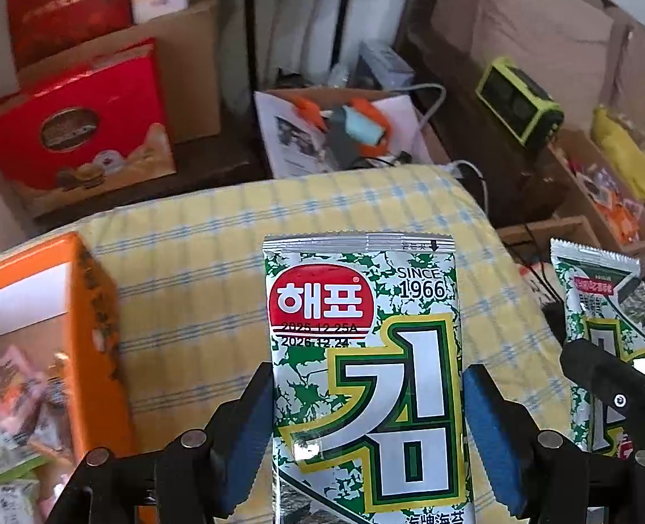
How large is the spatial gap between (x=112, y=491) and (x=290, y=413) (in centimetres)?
6.2

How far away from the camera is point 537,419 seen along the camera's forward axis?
21.5cm

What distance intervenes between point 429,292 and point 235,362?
0.526 ft

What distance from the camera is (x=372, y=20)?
0.850 meters

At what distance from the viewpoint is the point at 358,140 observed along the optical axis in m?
0.628

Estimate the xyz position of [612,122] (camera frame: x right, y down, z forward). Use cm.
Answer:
(82.7, -43.3, 70.2)

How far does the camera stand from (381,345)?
0.115m

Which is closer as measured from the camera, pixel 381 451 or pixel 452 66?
pixel 381 451

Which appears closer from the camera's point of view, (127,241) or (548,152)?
(127,241)

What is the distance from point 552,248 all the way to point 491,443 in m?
0.112

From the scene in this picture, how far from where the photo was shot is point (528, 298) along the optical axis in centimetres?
27.6

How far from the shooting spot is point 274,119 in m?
0.598

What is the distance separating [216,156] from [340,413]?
23.73 inches

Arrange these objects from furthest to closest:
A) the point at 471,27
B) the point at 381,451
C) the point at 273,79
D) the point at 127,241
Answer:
1. the point at 273,79
2. the point at 471,27
3. the point at 127,241
4. the point at 381,451

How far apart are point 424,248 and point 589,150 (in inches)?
34.12

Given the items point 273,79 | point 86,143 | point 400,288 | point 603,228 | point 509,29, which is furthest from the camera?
point 273,79

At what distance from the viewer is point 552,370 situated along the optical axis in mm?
238

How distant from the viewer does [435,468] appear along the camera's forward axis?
9.5 centimetres

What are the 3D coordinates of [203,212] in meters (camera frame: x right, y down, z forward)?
(-0.109, -0.045, 0.304)

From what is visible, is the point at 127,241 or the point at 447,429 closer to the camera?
the point at 447,429

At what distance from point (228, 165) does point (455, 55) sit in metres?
0.569

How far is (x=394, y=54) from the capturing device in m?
0.818

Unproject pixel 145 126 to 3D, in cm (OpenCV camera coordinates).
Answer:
(-29.1, -21.7, 48.5)
